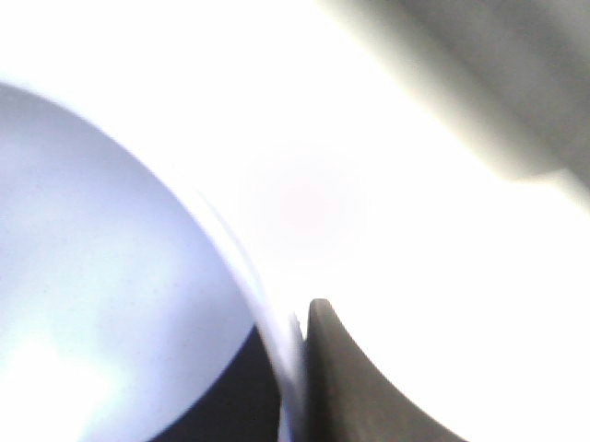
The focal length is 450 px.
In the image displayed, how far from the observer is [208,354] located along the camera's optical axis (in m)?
0.14

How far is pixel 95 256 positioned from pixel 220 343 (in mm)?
48

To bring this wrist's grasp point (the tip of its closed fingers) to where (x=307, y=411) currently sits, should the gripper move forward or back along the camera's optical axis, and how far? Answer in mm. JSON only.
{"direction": "back", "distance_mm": 27}

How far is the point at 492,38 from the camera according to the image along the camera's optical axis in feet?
0.87

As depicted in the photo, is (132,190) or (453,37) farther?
(453,37)

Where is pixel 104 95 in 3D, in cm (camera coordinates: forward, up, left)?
(31.6, 8.1, 13.5)

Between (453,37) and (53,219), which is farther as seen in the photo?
(453,37)

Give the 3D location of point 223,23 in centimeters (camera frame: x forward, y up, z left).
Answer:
(30.7, 12.7, 5.1)

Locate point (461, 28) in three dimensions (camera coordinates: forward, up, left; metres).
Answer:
(0.275, 0.111, -0.098)

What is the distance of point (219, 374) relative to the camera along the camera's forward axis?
0.475 ft

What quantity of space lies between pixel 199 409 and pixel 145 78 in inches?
11.67

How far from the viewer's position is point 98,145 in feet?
0.42

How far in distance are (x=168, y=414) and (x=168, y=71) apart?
24.7cm

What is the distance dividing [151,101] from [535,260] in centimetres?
32.9

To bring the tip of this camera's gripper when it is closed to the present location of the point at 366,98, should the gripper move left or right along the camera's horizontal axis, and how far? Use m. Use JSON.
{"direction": "right", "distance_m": 0.047}

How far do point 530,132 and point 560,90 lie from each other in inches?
1.92

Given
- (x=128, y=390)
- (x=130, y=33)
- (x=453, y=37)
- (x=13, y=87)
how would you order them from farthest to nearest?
(x=130, y=33) → (x=453, y=37) → (x=128, y=390) → (x=13, y=87)

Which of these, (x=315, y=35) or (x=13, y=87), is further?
(x=315, y=35)

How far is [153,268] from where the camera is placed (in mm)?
141

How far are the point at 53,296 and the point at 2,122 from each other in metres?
0.06

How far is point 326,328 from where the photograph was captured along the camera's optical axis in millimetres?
96

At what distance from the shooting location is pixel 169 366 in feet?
0.48

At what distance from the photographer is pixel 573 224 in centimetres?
35.8

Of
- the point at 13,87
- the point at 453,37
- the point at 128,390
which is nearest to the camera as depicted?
the point at 13,87

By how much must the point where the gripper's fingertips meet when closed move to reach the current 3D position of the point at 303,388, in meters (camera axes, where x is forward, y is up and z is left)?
(-0.025, -0.004, 0.000)

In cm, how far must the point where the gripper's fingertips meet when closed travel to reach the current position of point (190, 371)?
4.9

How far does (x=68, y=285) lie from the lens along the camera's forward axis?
0.14 metres
